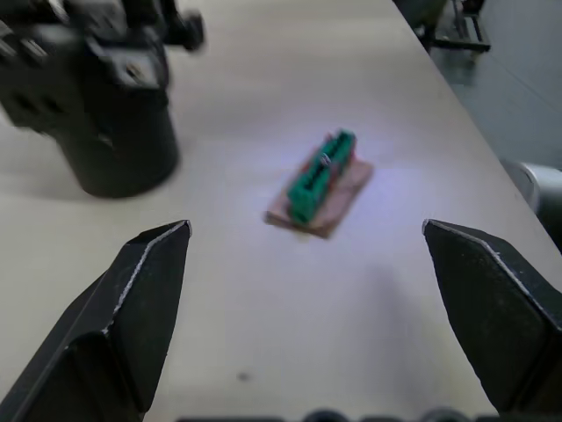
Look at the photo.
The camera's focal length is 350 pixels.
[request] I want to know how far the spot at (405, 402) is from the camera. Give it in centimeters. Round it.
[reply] Approximately 8 centimeters.
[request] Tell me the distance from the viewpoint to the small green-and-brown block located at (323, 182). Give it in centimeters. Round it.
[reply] That's 14 centimeters.
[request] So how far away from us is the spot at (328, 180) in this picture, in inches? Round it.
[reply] The depth is 6 inches.
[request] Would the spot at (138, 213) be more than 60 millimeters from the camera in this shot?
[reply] Yes
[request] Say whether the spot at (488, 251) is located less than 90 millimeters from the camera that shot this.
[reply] Yes
